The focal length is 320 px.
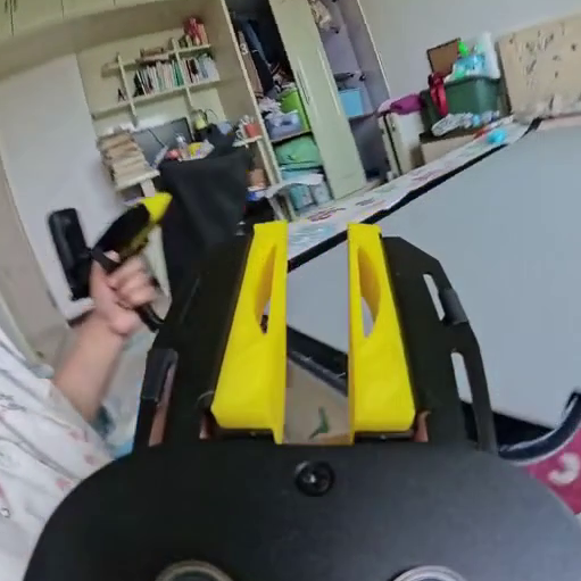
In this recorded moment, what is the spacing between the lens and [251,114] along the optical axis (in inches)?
86.30

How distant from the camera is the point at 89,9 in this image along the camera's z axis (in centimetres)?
147.1

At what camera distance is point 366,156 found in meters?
2.795

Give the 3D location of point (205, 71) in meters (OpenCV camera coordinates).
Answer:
(-0.769, -1.803, 2.263)

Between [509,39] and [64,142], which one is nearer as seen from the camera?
[509,39]

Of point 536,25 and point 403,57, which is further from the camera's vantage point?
point 403,57

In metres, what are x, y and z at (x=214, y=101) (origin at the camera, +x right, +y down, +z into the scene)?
(-0.695, -1.590, 2.432)

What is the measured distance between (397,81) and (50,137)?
2907 mm

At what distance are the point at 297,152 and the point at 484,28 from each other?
1.708m

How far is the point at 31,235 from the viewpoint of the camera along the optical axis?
2101 mm

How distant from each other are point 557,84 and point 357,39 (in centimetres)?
180.4

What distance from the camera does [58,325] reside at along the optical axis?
2258mm

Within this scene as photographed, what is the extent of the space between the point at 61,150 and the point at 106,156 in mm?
656

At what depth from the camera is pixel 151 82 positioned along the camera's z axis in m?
2.098

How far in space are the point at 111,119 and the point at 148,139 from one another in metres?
0.405

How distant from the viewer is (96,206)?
2.285 metres

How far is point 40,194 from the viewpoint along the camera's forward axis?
206.0 centimetres

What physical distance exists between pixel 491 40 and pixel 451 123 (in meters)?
0.745

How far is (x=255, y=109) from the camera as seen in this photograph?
212.5 centimetres

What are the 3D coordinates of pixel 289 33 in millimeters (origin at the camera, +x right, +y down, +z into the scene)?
(-52, -2050, 2068)
